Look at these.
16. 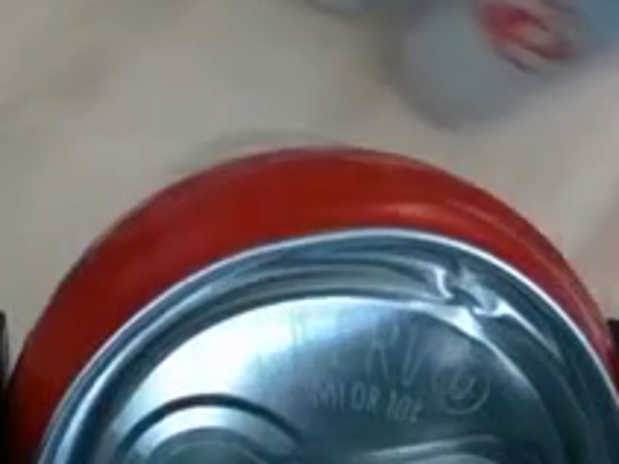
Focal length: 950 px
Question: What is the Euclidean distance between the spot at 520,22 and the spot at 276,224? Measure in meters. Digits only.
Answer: 0.268

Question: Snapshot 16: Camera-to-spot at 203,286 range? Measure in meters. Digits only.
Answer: 0.080

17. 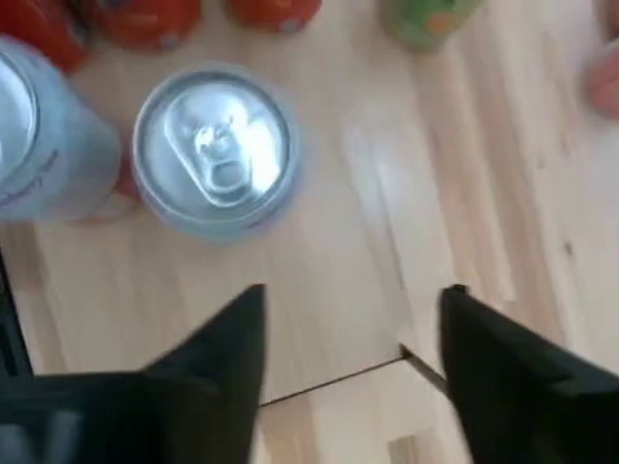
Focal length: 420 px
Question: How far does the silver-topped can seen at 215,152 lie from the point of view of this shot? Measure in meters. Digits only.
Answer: 0.158

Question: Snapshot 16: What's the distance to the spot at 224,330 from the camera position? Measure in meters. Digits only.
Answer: 0.081

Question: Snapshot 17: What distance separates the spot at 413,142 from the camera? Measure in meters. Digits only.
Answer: 0.328

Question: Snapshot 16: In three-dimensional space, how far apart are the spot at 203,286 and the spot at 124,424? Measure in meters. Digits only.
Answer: 0.013

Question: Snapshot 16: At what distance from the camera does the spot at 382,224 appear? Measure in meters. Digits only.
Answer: 0.083

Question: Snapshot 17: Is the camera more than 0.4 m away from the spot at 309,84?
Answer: no

